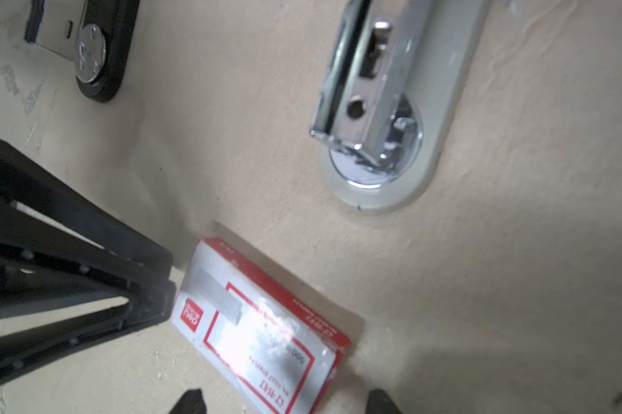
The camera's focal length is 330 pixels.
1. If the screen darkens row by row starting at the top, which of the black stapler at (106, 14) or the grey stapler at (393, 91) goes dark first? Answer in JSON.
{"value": "the black stapler"}
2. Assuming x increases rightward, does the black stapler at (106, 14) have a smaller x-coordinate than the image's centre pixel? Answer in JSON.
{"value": "yes"}
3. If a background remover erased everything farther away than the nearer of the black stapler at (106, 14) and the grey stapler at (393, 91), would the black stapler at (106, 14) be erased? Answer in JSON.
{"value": "yes"}
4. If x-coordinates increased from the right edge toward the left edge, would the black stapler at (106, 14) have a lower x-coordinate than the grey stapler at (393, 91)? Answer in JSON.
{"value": "no"}
